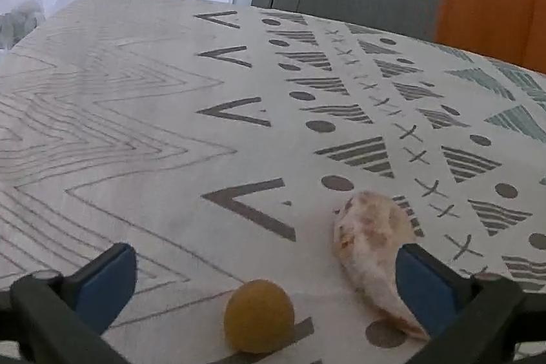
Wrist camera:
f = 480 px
Can you estimate how wide the small yellow ball actually is?
(a) 1.0 inches
(b) 3.8 inches
(c) 2.0 inches
(d) 0.5 inches
(a)
When you look at this picture and think about how far things are from the camera, which would you say is nearer, the pale peeled wedge or the small yellow ball?
(a) the small yellow ball
(b) the pale peeled wedge
(a)
how far is the small yellow ball seen at [259, 315] from the patterned tablecloth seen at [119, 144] in real life
(a) 8.6 inches
(b) 5.1 inches
(b)
